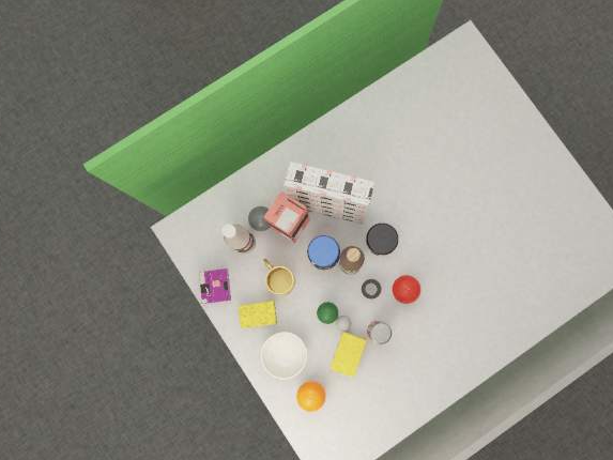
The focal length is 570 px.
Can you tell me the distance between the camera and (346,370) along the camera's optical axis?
56.26 inches

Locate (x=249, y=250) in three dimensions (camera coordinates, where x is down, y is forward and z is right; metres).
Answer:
(0.054, 1.489, -0.147)

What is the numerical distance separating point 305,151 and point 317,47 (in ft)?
0.888

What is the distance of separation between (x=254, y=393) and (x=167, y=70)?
1.409 meters

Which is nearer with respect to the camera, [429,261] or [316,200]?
[316,200]

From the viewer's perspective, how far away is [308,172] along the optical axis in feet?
4.128

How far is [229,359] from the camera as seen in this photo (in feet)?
7.538

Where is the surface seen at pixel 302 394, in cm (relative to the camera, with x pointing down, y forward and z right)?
(40.4, 139.6, -1.0)

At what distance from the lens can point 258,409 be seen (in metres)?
2.264

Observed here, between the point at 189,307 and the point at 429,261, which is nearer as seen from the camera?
the point at 429,261

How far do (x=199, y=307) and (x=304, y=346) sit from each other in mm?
996

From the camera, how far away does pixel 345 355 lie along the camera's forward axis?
1.434 m

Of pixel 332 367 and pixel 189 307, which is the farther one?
pixel 189 307

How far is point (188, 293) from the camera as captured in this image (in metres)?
2.344

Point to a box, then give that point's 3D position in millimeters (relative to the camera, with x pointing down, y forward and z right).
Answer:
(328, 192), at (-84, 1250, 50)

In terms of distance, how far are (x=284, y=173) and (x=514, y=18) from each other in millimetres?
1540

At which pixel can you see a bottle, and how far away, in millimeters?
[351, 260], 1268 millimeters

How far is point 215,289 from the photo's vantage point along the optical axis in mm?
1476

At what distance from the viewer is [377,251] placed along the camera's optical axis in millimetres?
1464

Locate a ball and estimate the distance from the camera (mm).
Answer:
(258, 218), 1460 mm
